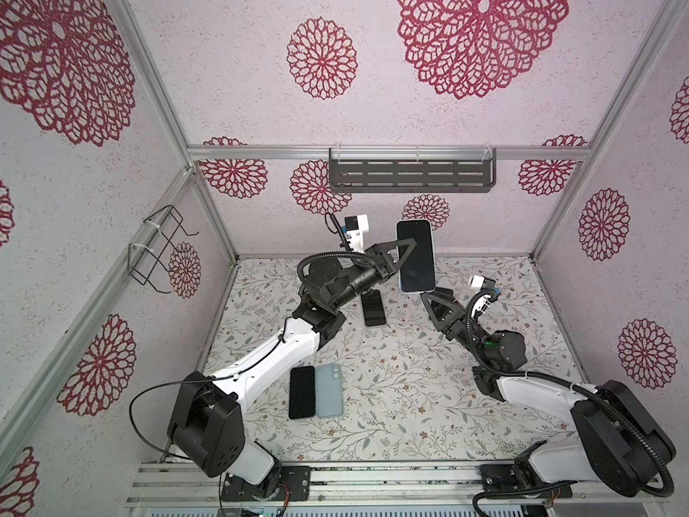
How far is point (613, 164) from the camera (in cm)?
88.6
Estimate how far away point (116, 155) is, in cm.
69.9
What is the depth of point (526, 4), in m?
0.701
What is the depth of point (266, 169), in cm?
99.8
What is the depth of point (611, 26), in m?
0.736
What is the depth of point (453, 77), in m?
0.811
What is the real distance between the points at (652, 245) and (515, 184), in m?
0.421
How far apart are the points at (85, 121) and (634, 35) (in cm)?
120.8
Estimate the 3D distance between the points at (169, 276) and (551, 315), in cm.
119.1
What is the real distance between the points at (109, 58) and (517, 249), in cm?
132.4
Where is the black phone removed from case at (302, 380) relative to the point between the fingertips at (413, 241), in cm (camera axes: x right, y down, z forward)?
-28.1, 35.6, 26.0
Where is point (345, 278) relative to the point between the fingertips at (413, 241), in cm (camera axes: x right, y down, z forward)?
-13.1, 7.7, -8.4
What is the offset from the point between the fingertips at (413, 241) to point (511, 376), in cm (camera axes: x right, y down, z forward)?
18.1, 26.2, -3.9
